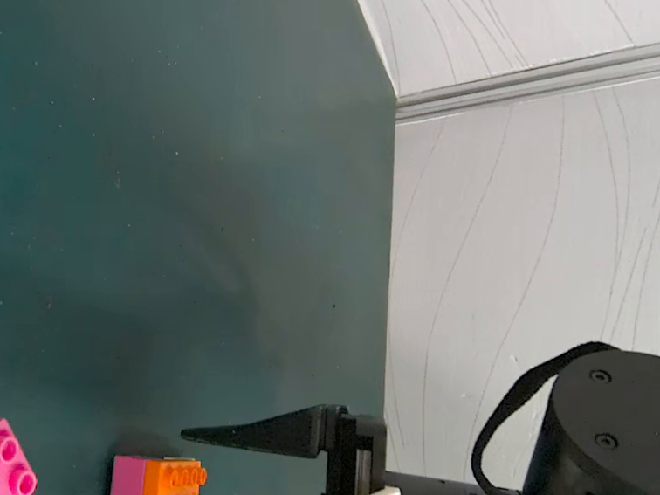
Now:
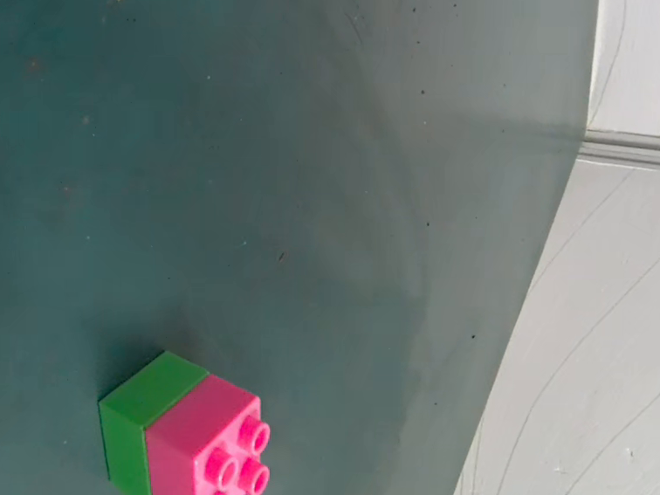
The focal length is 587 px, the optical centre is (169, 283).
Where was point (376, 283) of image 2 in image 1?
[179, 293]
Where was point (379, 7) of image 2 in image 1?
[77, 85]
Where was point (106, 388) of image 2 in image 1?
out of view
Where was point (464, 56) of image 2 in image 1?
[200, 89]
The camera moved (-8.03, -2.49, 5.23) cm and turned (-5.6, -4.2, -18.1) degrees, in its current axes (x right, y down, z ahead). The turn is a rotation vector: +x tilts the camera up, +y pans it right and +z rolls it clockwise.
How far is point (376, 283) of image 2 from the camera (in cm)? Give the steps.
In image 1: (179, 293)
Lens distortion: small
With the camera's turn undone = (179, 293) rotated by (5.6, 4.2, 18.1) degrees = (227, 246)
Parallax in x = 227 − 376 = -149 px
Pixels from centre = 227 − 169 = 58 px
Depth = (focal length × move right − pixels from centre × move ahead) / parallax = (587 × (-8.03) − 58 × 5.23) / (-149) = (-4713.61 − 303.34) / (-149) = -5016.95 / (-149) = 33.7 cm
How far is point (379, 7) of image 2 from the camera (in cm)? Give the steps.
In image 1: (77, 85)
Lens distortion: small, but non-square pixels can throw off triangulation
Depth ≈ 25.5 cm
